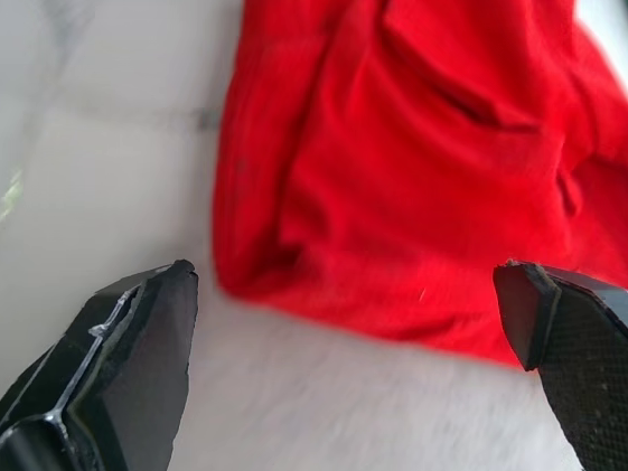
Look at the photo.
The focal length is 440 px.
How distant is the point at (168, 274) from the cloth at pixel (422, 189)? Round it. If it isn't there, say "unknown".
roughly 3 inches
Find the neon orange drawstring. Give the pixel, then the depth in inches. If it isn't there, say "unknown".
unknown
Guess how far the point at (224, 285) is from the lens. Round it.
4 inches or so.
The point at (474, 52) from the point at (310, 141), distance? Round it.
Roughly 3 inches.
